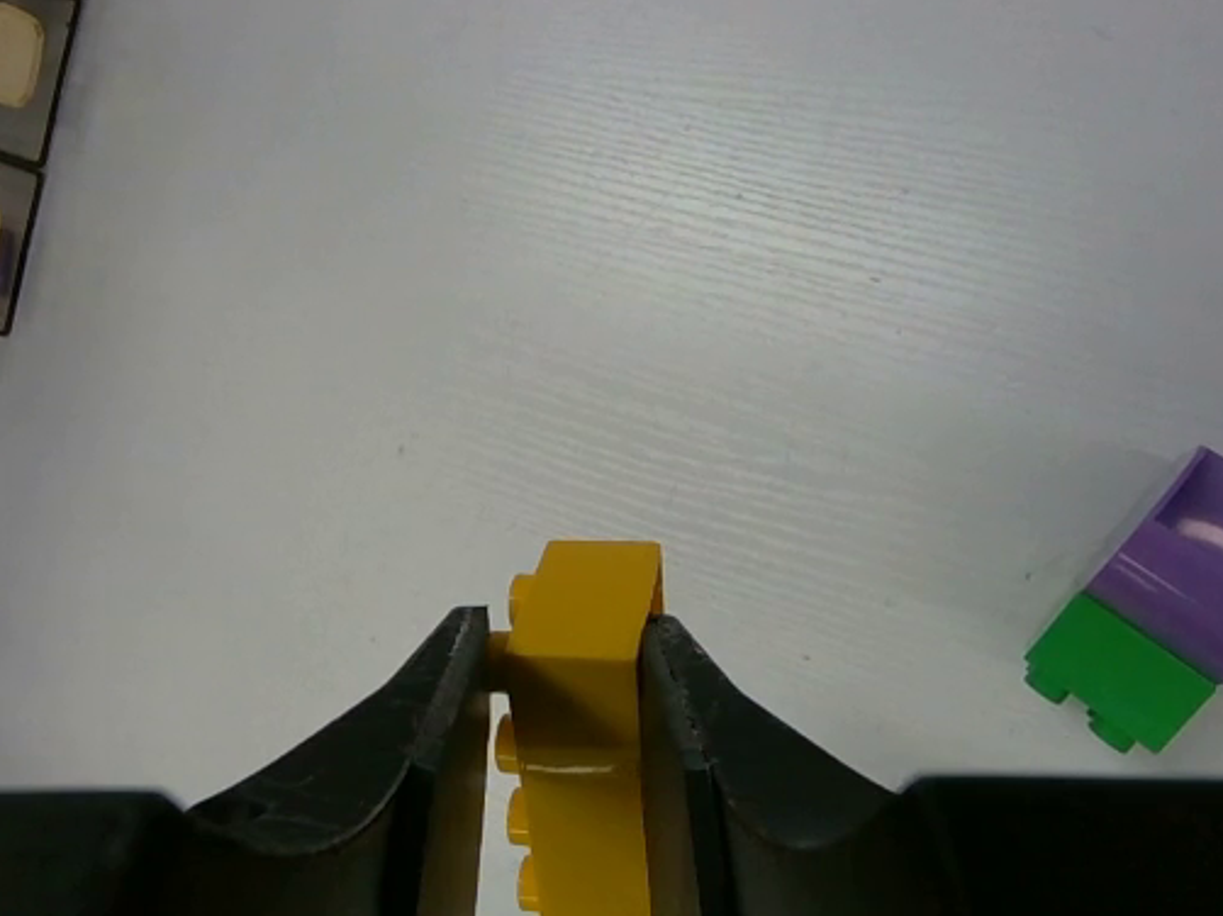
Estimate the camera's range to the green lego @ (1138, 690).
Looks like 0.197 metres.
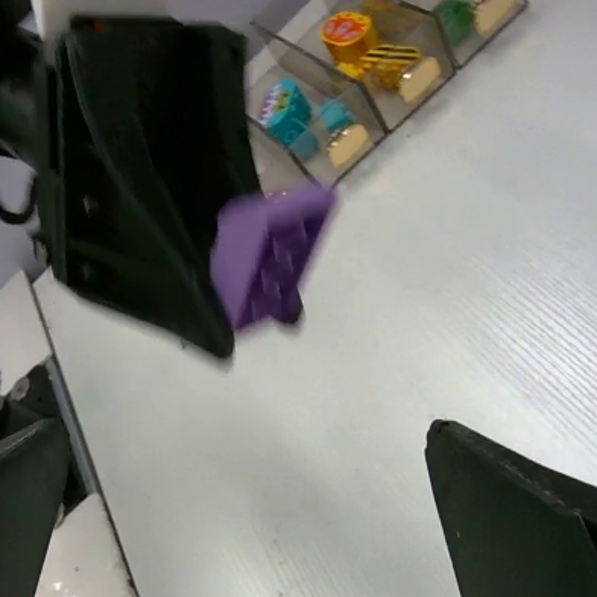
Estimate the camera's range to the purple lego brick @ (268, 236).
Looks like 0.179 metres.
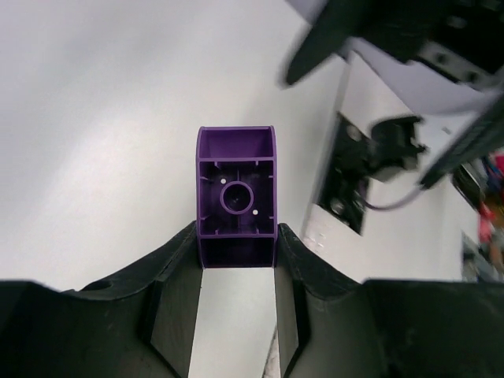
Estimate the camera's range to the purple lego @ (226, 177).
Looks like 0.140 metres.
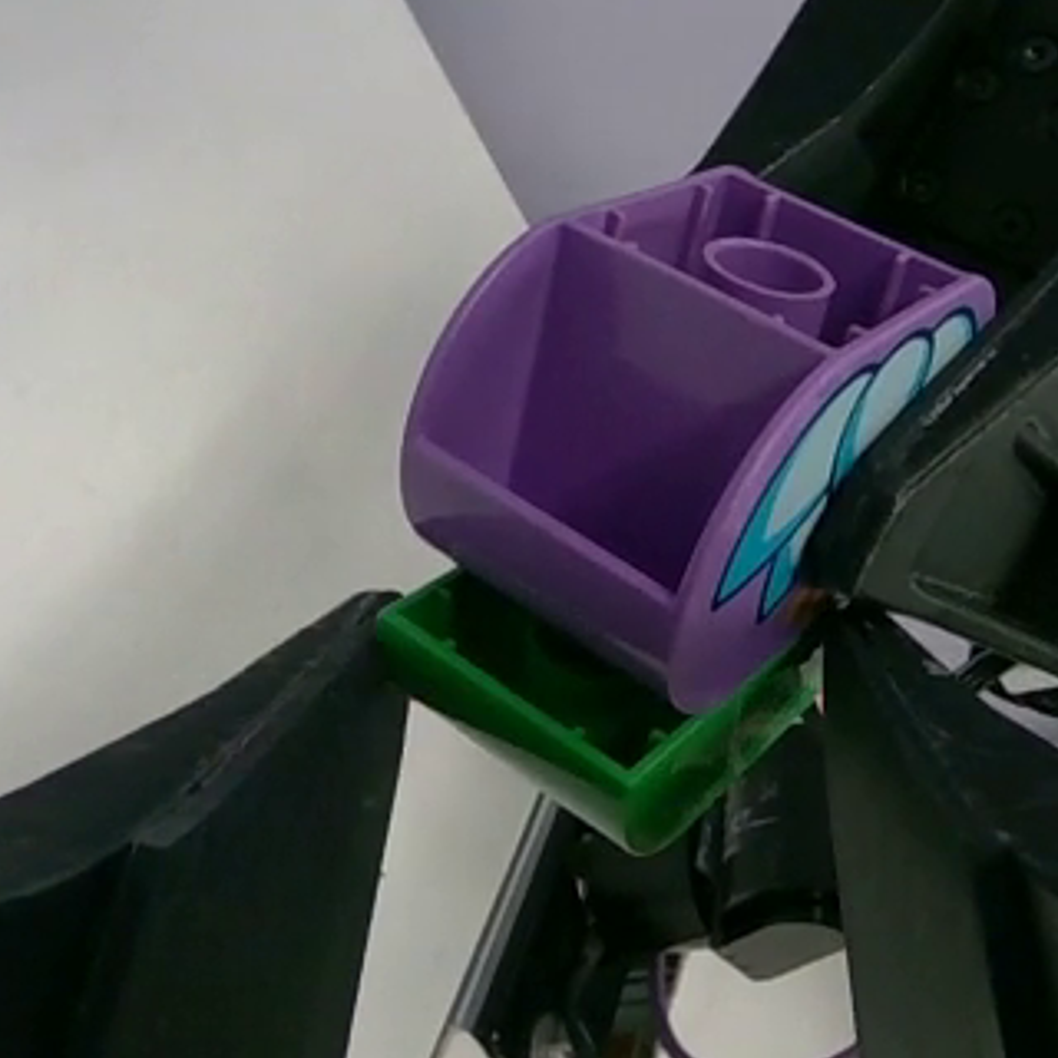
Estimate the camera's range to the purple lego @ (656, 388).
Looks like 0.116 metres.
